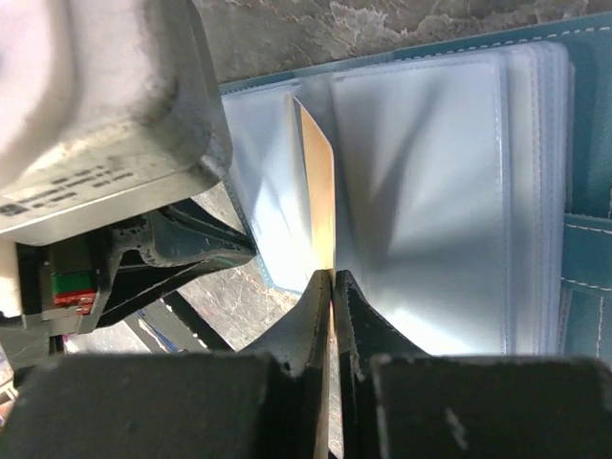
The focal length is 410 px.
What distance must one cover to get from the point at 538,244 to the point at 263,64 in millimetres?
114

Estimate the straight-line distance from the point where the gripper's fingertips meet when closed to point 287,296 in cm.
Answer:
7.9

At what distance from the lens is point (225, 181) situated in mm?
209

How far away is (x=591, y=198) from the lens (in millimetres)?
100

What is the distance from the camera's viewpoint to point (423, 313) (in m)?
0.144

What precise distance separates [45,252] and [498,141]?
0.109 meters

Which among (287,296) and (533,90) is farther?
(287,296)

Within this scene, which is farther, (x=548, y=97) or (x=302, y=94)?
(x=302, y=94)

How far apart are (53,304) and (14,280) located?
0.060 ft

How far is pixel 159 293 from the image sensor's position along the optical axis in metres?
0.195

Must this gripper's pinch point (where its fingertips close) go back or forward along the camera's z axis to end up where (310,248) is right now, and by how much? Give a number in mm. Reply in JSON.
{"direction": "forward", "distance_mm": 26}

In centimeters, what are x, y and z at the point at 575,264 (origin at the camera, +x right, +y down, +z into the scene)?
(7.2, 0.9, 10.4)

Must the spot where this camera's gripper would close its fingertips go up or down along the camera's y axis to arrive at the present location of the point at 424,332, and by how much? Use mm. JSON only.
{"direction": "down", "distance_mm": 20}

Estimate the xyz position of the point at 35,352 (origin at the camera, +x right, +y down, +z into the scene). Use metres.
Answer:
(-0.080, 0.037, 0.129)

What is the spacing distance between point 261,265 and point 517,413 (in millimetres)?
194

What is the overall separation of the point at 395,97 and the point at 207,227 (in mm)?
96

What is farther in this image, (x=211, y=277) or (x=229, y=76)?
(x=211, y=277)

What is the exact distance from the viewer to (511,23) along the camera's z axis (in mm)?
96

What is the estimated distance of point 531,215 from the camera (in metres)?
0.103

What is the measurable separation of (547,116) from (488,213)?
2.9 cm

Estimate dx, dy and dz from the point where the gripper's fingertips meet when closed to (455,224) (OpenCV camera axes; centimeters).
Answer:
(3.4, -1.9, -3.0)

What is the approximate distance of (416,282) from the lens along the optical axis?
0.140 meters

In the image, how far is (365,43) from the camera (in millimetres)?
125

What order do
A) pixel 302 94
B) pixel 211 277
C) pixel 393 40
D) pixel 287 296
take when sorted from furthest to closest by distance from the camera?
pixel 211 277 > pixel 287 296 > pixel 302 94 > pixel 393 40

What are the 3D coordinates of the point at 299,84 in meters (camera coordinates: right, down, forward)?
(-0.002, -0.050, 0.143)

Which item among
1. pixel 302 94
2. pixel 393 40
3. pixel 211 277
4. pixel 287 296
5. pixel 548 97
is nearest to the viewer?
pixel 548 97

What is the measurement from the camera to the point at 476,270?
0.395ft
